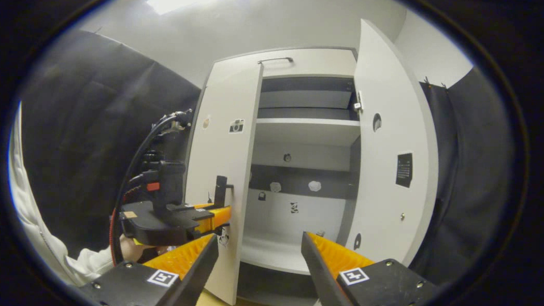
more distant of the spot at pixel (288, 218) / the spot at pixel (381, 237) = The spot at pixel (288, 218)
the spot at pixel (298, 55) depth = 0.445 m
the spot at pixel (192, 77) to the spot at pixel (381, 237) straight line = 1.492 m
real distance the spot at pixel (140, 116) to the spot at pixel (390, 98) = 1.026 m
